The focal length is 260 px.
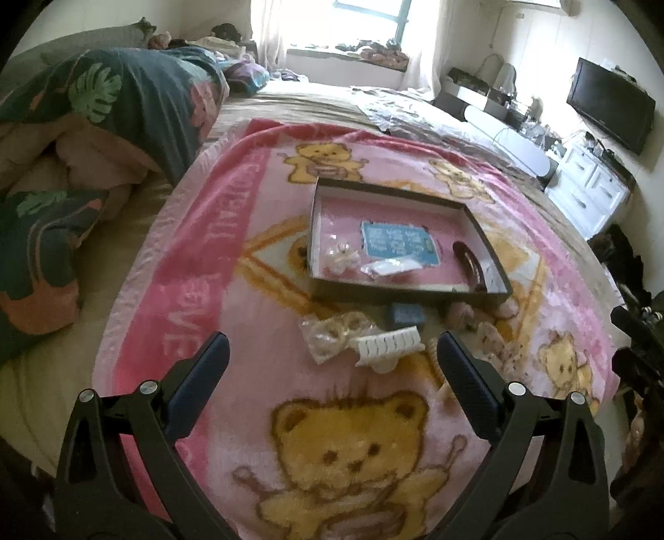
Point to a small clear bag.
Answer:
(388, 266)

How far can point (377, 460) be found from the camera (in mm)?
181

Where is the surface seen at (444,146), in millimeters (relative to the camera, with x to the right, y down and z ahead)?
(414, -435, 799)

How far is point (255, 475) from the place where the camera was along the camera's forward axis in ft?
0.525

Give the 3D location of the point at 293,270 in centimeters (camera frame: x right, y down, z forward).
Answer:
(-4.9, 0.7, 33.1)

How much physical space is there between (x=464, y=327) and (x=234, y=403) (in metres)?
0.285

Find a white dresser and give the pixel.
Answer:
(589, 195)

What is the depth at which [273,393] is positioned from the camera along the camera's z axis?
217 mm

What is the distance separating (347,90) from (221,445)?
1.699 metres

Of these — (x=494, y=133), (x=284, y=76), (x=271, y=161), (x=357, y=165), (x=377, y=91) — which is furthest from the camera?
(x=284, y=76)

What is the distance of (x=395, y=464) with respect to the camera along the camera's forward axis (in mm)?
178

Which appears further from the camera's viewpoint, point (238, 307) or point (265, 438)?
point (238, 307)

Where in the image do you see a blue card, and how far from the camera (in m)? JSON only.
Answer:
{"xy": [396, 243], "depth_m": 0.388}

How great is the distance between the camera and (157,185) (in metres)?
0.439

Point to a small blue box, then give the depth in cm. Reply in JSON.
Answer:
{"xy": [405, 314], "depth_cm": 27.7}

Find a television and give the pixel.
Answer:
(610,104)

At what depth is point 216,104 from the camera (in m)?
0.431

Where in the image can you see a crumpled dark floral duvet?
(137,104)

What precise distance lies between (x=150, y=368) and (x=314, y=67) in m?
2.879

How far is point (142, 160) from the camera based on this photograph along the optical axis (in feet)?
1.059

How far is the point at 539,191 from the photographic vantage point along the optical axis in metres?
0.811

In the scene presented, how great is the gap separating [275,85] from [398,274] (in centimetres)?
144.6

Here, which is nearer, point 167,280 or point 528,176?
point 167,280
